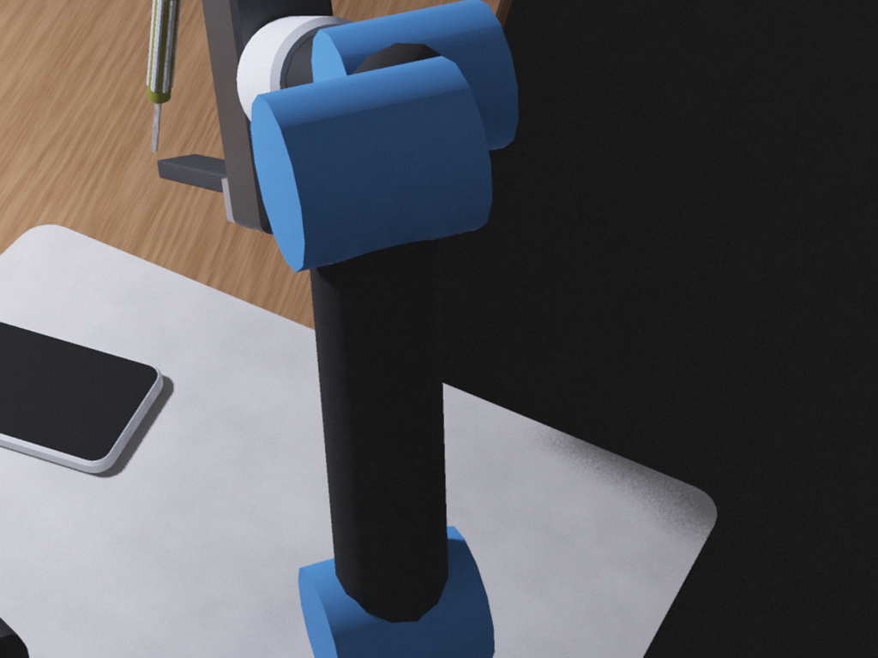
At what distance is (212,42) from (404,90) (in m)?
0.242

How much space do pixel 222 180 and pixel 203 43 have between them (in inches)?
12.59

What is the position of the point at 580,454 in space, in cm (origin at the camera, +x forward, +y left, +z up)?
(86.5, -7.0, -6.2)

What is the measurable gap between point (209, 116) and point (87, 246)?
0.422 ft

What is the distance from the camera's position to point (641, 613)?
2.623 feet

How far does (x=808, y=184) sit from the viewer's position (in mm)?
2026

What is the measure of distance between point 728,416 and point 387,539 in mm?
1202

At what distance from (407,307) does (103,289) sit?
16.52 inches

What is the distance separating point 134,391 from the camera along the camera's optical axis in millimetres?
874

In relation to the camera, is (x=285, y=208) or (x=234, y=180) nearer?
(x=285, y=208)

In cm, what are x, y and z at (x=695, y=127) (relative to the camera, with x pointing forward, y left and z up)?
(209.4, -30.6, 24.1)

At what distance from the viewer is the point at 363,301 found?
0.547m

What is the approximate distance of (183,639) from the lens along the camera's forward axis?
2.567 ft

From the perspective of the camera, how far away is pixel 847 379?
1812mm

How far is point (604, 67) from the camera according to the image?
2171mm

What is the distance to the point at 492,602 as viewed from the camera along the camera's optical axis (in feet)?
2.629

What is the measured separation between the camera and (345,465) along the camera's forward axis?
59.6 cm

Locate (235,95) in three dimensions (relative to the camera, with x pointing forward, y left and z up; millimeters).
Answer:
(732, 85, 97)

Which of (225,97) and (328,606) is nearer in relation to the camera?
(328,606)

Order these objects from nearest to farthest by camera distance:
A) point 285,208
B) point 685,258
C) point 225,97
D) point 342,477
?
point 285,208 → point 342,477 → point 225,97 → point 685,258

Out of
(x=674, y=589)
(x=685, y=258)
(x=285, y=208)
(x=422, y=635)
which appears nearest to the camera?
(x=285, y=208)

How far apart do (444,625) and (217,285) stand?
349mm
